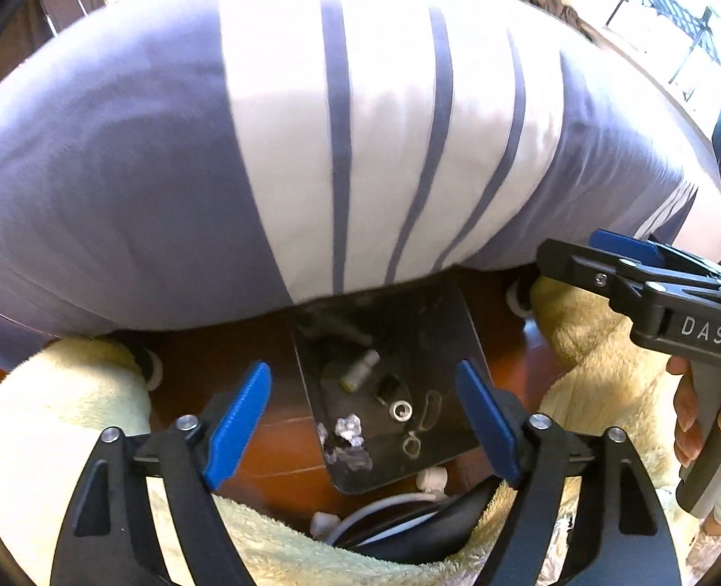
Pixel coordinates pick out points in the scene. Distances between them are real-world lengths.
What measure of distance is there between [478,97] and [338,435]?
462mm

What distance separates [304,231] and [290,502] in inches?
18.21

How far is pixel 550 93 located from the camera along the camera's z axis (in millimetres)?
124

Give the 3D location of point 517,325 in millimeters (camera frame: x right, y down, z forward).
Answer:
(343, 73, 579)

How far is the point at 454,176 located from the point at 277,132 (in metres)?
0.108

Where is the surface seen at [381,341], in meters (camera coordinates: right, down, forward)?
(0.035, 0.083, 0.500)

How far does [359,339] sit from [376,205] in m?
0.346

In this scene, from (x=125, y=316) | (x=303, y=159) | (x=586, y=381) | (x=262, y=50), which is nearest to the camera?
(x=262, y=50)

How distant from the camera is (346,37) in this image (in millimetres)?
91

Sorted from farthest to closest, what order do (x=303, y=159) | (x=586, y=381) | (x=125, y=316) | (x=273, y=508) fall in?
(x=273, y=508)
(x=586, y=381)
(x=125, y=316)
(x=303, y=159)

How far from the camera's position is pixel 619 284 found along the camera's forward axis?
0.266 feet

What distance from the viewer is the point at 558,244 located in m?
0.108

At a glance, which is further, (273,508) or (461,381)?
(273,508)

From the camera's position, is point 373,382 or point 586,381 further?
point 373,382

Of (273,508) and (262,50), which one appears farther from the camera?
(273,508)

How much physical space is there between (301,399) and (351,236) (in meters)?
0.359

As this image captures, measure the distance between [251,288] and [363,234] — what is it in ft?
0.342

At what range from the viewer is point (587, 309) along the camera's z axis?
0.334 m

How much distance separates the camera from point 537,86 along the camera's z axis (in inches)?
4.75

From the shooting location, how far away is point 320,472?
43.1cm

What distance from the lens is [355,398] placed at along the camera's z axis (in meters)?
0.462

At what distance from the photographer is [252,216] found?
0.153 meters

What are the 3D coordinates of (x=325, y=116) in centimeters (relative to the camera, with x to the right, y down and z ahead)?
(-1.6, -7.8, 11.4)
